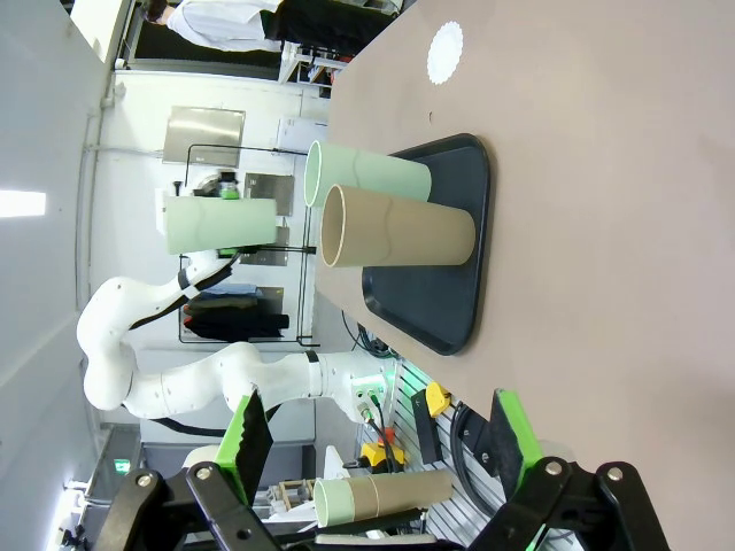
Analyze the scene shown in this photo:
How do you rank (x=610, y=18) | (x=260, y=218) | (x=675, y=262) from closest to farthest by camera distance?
(x=675, y=262) → (x=610, y=18) → (x=260, y=218)

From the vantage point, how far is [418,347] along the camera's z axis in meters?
0.569

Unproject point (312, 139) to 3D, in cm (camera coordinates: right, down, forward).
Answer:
(-57.5, -153.8, 408.8)

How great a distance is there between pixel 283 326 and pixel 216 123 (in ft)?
7.383

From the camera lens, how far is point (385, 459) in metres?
0.892

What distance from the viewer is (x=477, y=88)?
0.446 m

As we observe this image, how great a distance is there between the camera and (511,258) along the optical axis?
0.397 m

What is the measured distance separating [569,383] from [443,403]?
1.495ft

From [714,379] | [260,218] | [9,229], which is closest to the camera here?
[714,379]

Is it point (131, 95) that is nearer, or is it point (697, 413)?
point (697, 413)

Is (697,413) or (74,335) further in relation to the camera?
(74,335)

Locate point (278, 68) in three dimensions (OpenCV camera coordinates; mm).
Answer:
(-991, -2420, 4066)

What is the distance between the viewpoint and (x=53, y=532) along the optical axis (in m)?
2.228

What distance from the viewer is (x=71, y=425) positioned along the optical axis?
10.264 feet

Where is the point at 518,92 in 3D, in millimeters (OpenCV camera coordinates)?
(155, -203, 379)

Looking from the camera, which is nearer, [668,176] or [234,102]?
[668,176]

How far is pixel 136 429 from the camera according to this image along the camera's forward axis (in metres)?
4.242

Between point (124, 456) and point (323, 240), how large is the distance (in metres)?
4.794

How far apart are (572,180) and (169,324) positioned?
172.93 inches

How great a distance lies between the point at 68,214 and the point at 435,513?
3.794 metres

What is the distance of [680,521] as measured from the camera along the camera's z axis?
197 mm

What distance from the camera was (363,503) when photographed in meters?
0.649

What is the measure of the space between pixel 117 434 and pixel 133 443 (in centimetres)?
25.9
